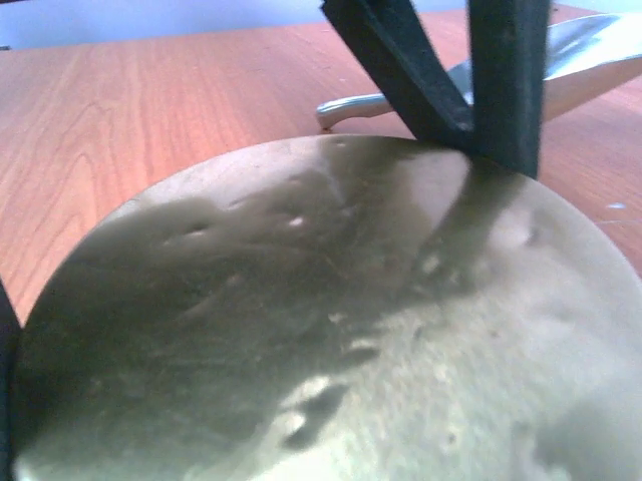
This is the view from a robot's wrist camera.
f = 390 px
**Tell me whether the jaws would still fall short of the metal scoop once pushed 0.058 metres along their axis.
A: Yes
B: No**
A: Yes

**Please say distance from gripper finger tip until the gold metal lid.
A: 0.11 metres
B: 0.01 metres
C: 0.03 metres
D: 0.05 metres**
D: 0.05 metres

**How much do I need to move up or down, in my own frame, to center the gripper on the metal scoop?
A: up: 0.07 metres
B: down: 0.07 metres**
A: up: 0.07 metres

